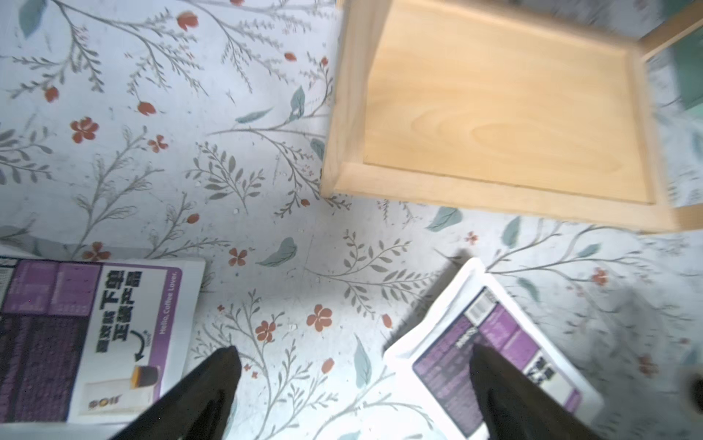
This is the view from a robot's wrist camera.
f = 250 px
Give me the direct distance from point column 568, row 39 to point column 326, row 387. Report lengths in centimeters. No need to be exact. ~34 cm
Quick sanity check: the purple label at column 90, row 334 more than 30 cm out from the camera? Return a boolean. False
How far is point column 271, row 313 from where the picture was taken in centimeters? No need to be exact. ~16 cm
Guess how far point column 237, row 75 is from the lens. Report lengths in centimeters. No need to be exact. ~19 cm
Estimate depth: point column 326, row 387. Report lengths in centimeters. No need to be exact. ~16 cm
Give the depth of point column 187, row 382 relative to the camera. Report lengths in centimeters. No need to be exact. ~8 cm
